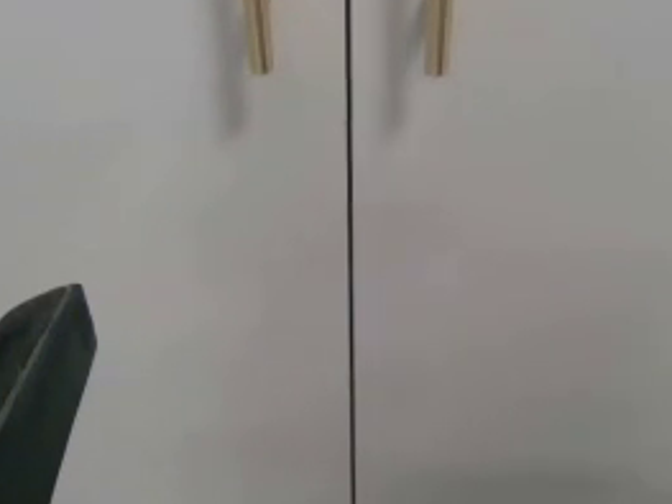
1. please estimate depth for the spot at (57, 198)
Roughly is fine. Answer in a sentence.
From the lens, the spot at (57, 198) is about 17 inches away.
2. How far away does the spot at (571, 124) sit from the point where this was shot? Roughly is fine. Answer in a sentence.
By my estimate, the spot at (571, 124) is 16 inches from the camera.
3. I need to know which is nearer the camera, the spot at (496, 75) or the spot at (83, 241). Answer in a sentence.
In this photo, of the spot at (496, 75) and the spot at (83, 241), the one closer to the camera is the spot at (496, 75).
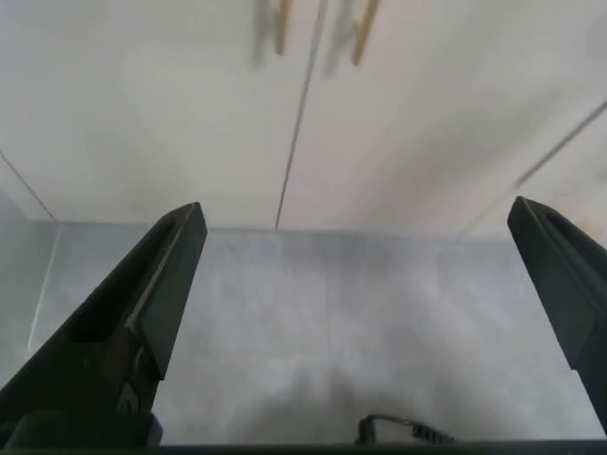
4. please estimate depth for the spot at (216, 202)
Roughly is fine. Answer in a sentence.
From the lens, the spot at (216, 202) is about 28 inches away.
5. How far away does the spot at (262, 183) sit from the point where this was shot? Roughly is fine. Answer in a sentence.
By my estimate, the spot at (262, 183) is 26 inches from the camera.
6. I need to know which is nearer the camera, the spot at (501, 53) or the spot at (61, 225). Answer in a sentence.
In this photo, of the spot at (501, 53) and the spot at (61, 225), the one closer to the camera is the spot at (501, 53).
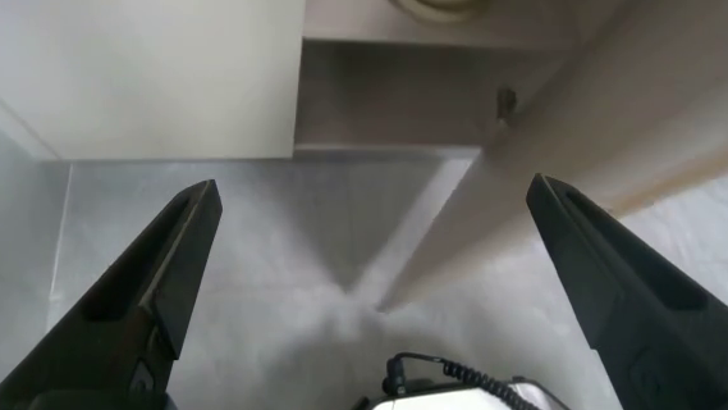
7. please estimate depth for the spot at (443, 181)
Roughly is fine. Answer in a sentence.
From the lens, the spot at (443, 181) is about 37 inches away.
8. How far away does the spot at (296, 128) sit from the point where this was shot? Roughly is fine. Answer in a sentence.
By my estimate, the spot at (296, 128) is 29 inches from the camera.
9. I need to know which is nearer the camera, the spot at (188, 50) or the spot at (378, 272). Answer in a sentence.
In this photo, of the spot at (188, 50) and the spot at (378, 272), the one closer to the camera is the spot at (188, 50).
